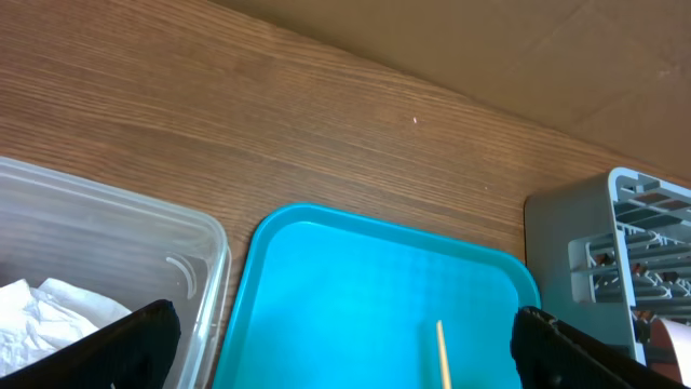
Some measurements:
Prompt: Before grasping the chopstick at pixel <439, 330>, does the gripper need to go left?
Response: no

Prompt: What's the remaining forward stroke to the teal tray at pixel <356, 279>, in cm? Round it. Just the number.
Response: 19

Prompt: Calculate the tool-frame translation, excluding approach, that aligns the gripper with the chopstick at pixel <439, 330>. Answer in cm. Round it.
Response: right by 9 and down by 19

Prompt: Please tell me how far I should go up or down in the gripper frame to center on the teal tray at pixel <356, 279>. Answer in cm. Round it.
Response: down by 15

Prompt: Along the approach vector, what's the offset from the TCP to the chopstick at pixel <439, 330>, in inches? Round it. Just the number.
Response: 7

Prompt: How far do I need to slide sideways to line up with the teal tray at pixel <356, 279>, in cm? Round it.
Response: right by 1

